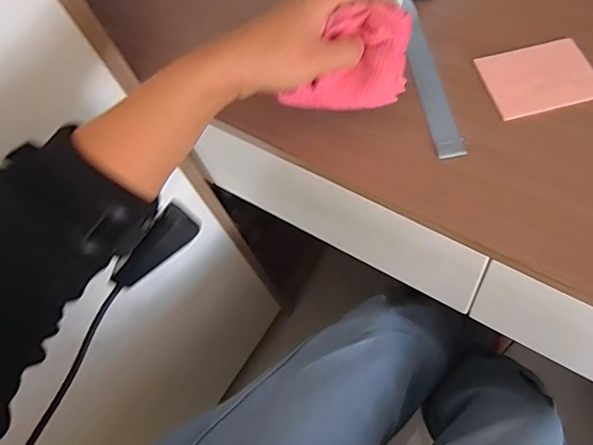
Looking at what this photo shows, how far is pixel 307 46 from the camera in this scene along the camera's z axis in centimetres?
32.0

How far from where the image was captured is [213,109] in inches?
13.37

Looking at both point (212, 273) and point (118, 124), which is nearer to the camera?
point (118, 124)

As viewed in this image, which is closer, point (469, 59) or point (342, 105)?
point (342, 105)

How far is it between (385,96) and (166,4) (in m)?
0.374

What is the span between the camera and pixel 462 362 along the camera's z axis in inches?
29.80

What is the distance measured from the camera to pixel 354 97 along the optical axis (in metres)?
0.365

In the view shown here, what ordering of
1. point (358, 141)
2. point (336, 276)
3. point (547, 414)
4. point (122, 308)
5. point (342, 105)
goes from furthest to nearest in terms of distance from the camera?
point (336, 276) > point (122, 308) > point (547, 414) > point (358, 141) > point (342, 105)

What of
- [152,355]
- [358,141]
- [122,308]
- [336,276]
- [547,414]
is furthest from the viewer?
[336,276]

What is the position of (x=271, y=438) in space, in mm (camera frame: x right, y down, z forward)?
(-22, 236, 565)

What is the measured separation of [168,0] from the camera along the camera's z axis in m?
0.596

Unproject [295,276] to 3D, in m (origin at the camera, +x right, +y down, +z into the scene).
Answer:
(0.007, 0.122, 1.145)

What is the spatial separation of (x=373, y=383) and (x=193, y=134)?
0.415 m

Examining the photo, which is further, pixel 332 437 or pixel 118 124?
pixel 332 437

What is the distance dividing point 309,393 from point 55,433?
310 mm

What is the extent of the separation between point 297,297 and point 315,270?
0.253 ft

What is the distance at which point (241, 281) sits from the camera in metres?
0.844

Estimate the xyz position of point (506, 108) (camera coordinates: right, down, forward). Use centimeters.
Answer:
(19.0, -10.3, 39.4)

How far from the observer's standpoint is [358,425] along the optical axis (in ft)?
1.926

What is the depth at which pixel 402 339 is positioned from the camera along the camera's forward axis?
65.5 centimetres

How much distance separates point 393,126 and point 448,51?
3.98 inches

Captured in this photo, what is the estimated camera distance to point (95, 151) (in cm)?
32.7

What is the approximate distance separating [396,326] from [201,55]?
0.476 m
